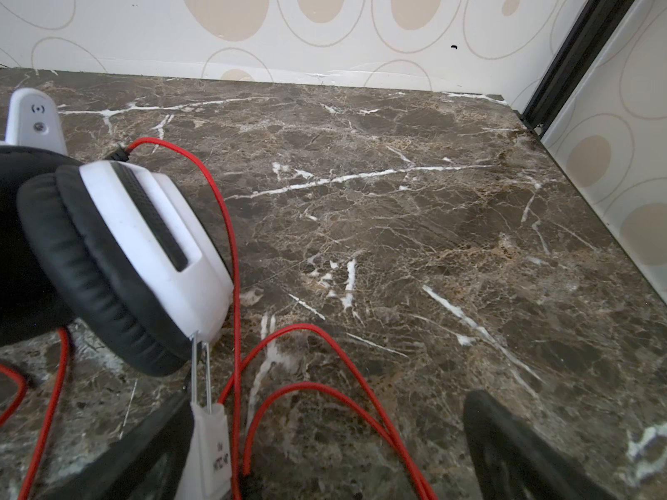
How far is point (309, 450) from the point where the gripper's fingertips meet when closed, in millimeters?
69

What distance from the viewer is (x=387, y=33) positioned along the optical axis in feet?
1.142

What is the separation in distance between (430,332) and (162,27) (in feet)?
1.454

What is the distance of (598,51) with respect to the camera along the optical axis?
334 mm

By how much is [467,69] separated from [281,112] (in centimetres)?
25.7

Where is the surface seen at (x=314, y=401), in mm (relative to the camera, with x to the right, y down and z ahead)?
(-11, 79, 157)

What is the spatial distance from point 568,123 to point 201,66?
0.497 meters

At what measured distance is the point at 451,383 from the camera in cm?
16.8

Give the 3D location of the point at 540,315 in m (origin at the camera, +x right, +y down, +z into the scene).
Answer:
(0.144, 0.043, 0.198)

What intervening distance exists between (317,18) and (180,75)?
196 millimetres

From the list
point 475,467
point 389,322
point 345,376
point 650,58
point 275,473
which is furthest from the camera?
point 650,58

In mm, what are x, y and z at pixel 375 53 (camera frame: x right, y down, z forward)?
(55, -240, 365)

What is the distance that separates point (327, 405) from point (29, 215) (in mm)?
150

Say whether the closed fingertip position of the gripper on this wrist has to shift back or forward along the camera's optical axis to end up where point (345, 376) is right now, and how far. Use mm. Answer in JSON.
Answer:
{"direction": "forward", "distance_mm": 71}

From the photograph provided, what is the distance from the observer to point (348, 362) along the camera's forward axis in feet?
0.542

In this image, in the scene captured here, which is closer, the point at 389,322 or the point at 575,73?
the point at 389,322

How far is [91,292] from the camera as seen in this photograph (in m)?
0.095

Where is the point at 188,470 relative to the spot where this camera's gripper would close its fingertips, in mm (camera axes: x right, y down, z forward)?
(-47, 20, 0)

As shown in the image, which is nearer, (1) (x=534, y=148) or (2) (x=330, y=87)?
(1) (x=534, y=148)

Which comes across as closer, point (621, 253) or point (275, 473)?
point (275, 473)

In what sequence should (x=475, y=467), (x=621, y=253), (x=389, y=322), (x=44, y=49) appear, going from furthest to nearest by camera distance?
(x=44, y=49), (x=621, y=253), (x=389, y=322), (x=475, y=467)

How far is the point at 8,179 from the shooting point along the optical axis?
11.7 centimetres

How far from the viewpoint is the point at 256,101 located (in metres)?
0.346

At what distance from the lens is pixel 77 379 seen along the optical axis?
155 millimetres

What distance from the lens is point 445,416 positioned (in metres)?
0.157

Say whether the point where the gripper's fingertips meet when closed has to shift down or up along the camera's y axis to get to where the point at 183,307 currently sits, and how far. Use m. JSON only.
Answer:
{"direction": "up", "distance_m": 0.028}

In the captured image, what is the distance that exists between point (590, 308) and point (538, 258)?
4.5 centimetres
